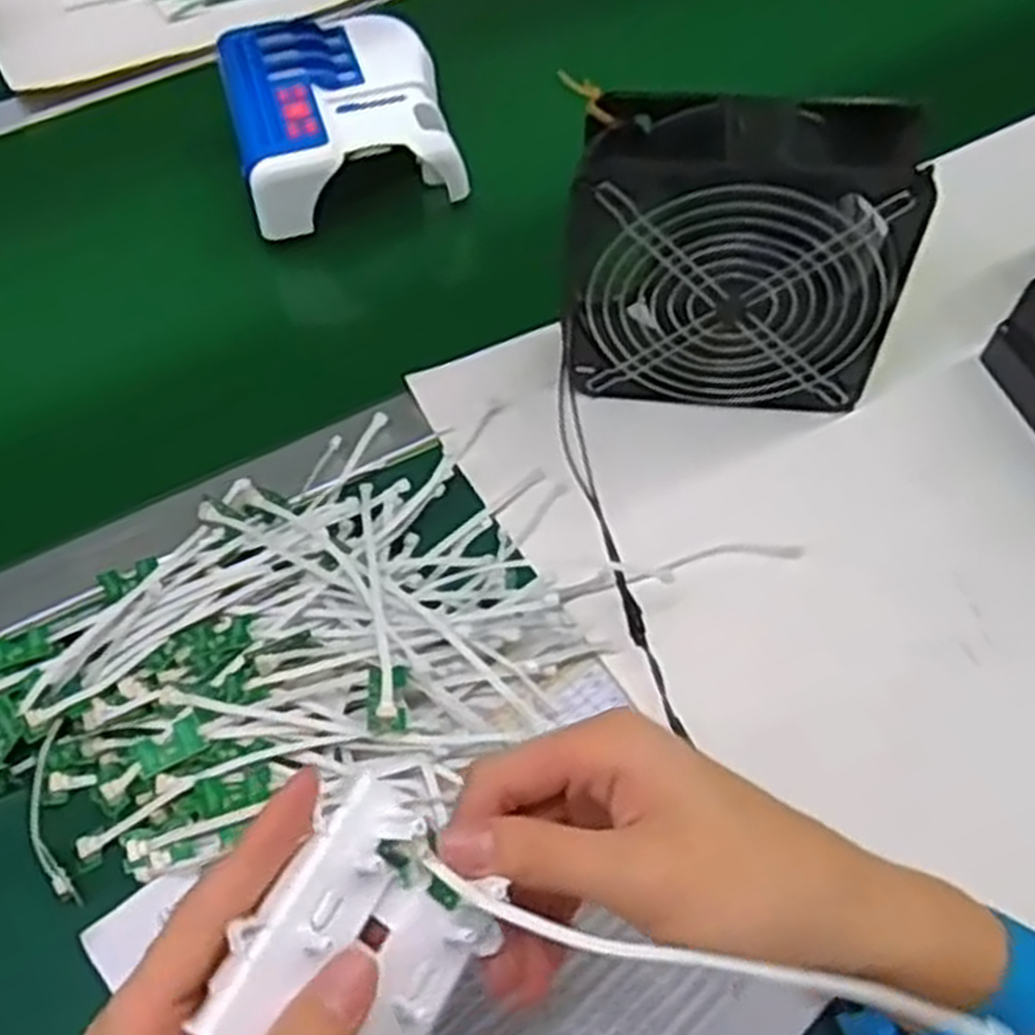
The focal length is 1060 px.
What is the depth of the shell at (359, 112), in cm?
70.7
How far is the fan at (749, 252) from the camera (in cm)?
52.5
